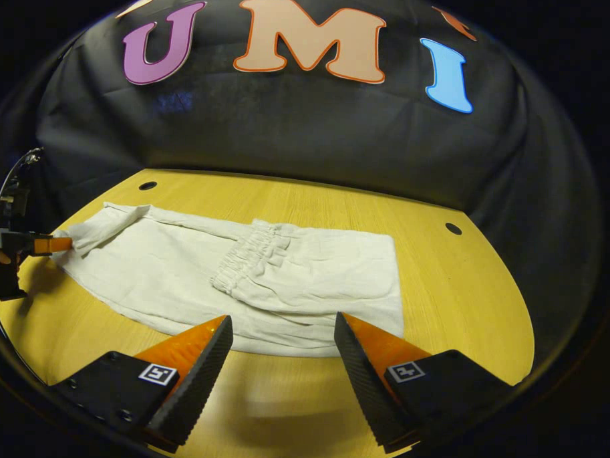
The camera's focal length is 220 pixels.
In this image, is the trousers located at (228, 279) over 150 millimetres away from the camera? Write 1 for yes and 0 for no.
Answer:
1
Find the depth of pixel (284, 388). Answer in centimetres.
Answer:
16.5 centimetres
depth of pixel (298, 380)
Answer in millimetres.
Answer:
176 millimetres
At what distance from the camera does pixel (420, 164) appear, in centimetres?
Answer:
53.5 centimetres
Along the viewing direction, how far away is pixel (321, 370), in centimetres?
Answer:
19.0 centimetres
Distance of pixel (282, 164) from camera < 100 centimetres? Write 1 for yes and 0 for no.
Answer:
1
